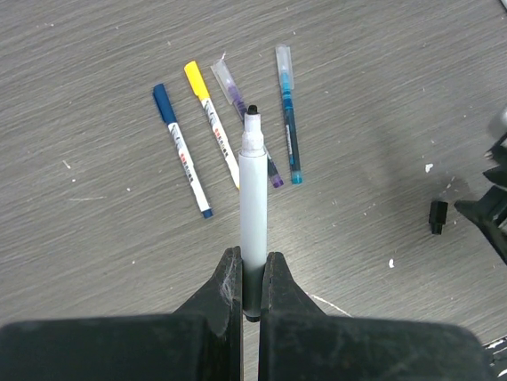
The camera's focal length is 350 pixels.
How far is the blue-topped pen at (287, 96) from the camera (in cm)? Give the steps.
Actual size ~ 14.2 cm
Edges: (282, 44), (297, 183)
Size in pixels = sqrt((297 - 282)**2 + (183 - 44)**2) = 140 px
Distance = focal length * actual size / size in pixels = 350 * 14.2 / 140 = 35.5 cm
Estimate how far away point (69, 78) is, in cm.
35.1
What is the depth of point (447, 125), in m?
0.360
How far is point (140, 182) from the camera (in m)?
0.349
